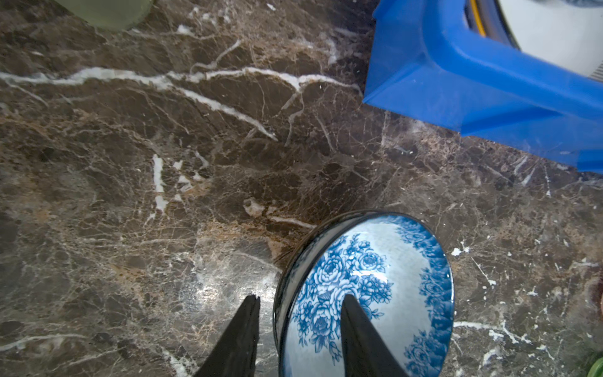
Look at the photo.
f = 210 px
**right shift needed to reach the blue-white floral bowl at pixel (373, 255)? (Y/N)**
Y.

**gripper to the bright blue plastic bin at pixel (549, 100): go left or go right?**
Looks like right.

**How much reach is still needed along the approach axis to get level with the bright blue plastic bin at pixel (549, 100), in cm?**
Around 5.0 centimetres forward.

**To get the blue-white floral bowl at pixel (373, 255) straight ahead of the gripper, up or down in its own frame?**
Move the gripper down.

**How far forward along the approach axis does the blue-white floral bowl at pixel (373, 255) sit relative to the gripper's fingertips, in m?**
Roughly 0.056 metres ahead of the tips.

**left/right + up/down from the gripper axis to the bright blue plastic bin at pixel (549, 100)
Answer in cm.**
It's 12.7 centimetres right and 7.8 centimetres up.

